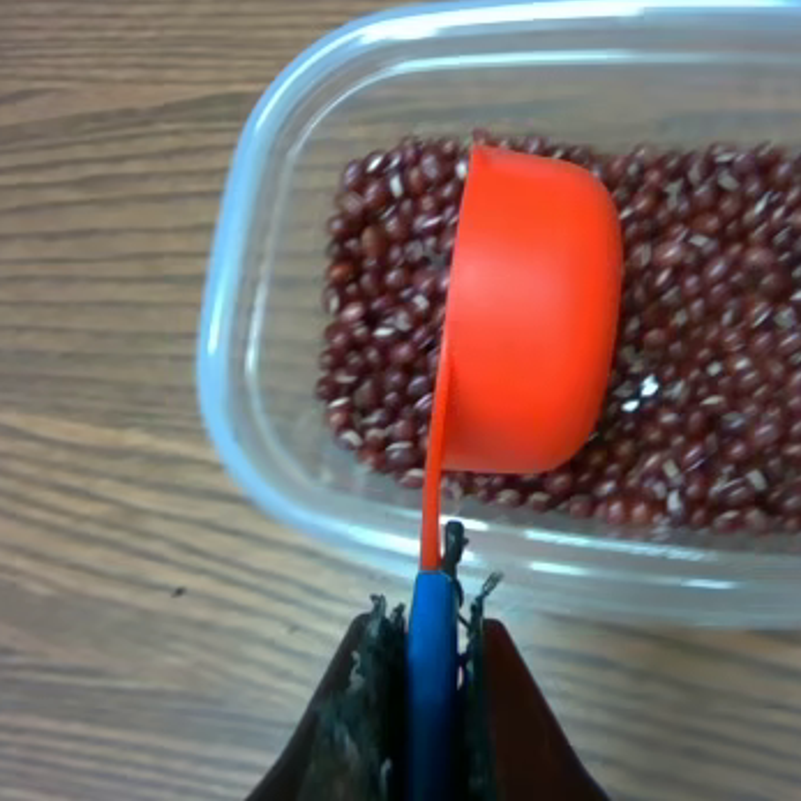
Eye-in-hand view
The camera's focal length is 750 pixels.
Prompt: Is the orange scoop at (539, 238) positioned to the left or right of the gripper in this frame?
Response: right

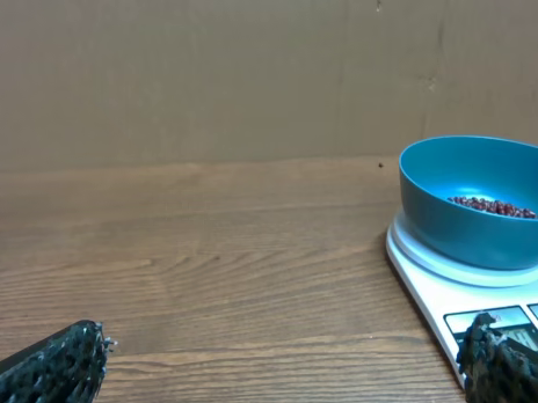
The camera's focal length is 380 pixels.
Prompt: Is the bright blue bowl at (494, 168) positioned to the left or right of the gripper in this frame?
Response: right

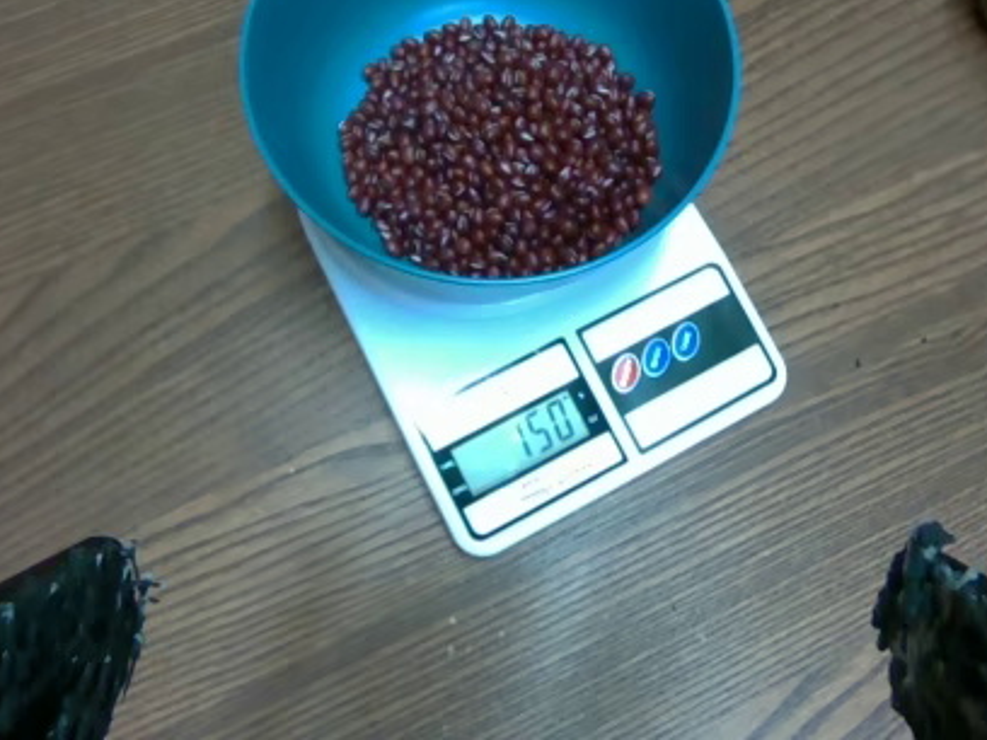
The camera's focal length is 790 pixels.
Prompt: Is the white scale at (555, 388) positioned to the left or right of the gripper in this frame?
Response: right

